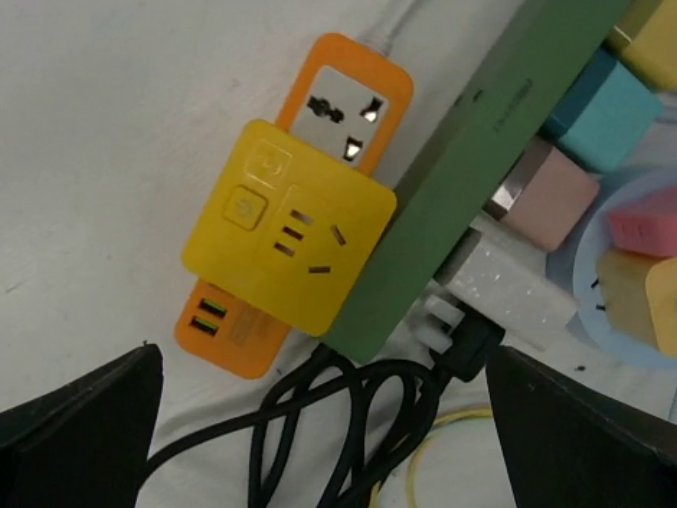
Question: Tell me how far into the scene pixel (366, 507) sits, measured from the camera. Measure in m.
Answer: 0.295 m.

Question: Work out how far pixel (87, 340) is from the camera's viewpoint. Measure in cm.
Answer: 28.8 cm.

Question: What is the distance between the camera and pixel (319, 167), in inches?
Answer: 7.6 in.

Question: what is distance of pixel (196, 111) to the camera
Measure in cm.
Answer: 27.7 cm.

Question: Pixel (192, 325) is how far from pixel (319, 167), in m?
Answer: 0.108 m.

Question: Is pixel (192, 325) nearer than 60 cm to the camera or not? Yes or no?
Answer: Yes.

